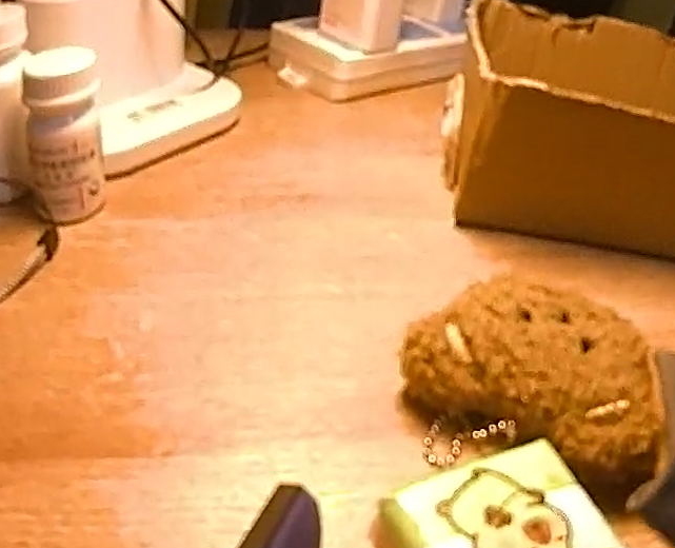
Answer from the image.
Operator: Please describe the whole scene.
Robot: A wooden table has white bottles and a white device base at the left, a white power strip at the back and an open cardboard box at the upper right. A fuzzy brown object with a ball chain beside it sits at the lower right, near a light green item with a cartoon animal face. Dark parts, probably of the gripper, show at the bottom and right edges.
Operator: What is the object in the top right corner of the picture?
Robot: An open brown cardboard box.
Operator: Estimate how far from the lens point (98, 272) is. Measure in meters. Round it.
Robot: 0.22 metres
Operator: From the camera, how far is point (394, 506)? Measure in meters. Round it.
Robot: 0.13 metres
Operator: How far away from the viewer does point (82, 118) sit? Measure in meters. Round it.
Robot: 0.22 metres
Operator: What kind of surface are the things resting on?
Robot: They are resting on a light brown wooden tabletop.
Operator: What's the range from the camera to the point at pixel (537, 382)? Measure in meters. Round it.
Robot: 0.16 metres
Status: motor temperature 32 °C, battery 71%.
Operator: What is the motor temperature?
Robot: The motor temperature is 32 °C.
